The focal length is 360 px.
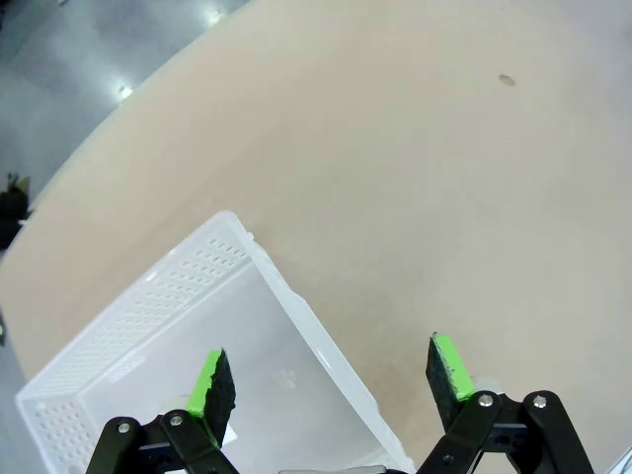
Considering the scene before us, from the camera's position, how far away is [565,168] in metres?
0.269

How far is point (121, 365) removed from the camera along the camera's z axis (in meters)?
0.260

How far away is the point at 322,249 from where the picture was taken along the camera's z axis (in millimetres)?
270

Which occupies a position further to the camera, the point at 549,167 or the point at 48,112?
the point at 48,112

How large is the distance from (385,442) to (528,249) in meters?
0.192

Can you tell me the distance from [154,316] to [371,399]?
16.7 cm

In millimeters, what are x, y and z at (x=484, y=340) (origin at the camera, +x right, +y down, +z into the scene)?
(138, 75, 252)

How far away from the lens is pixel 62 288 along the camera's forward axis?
0.279 metres

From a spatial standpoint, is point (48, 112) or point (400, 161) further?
point (48, 112)

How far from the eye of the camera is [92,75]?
1343mm

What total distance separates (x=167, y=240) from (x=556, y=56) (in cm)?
43.8

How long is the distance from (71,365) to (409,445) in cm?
27.3

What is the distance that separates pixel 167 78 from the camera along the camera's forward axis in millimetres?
303

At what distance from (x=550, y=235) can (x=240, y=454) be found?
314 mm

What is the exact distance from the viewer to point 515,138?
0.275m

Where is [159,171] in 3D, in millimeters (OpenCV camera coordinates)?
(-129, -64, 288)

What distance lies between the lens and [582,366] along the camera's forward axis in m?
0.240

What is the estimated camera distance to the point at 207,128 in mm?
291

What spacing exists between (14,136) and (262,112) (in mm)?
1853

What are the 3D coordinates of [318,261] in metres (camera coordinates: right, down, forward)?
(0.007, 0.012, 0.269)

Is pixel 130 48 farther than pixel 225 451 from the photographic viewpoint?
Yes
